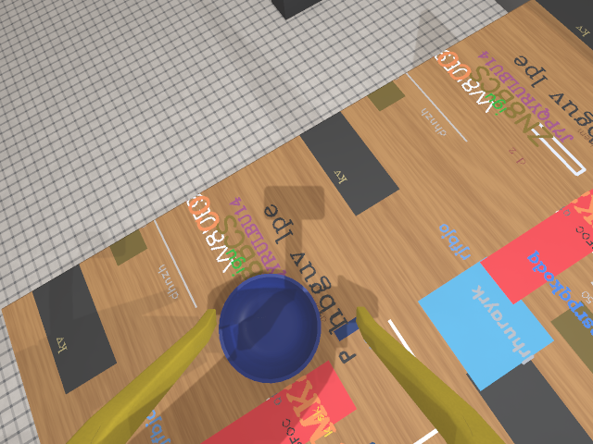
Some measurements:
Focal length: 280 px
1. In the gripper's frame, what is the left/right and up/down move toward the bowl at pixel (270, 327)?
left: 1.6cm and down: 5.2cm
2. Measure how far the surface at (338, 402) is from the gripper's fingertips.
12.1cm
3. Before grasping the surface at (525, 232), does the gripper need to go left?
no
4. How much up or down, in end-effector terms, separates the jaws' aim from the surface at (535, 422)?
down: 11.0cm
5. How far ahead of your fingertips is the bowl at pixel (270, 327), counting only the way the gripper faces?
6.9cm
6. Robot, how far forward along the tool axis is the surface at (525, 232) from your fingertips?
8.7cm
